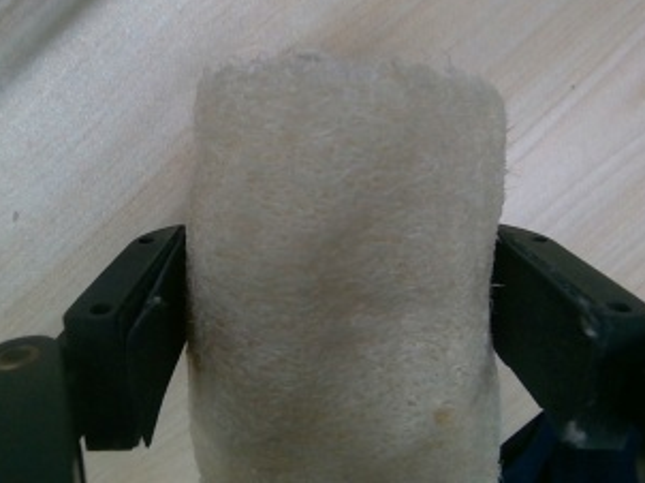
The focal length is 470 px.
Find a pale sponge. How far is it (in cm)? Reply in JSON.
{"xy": [347, 189], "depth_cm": 7.2}
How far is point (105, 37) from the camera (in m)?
0.106
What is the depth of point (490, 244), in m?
0.083
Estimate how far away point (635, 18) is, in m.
0.129
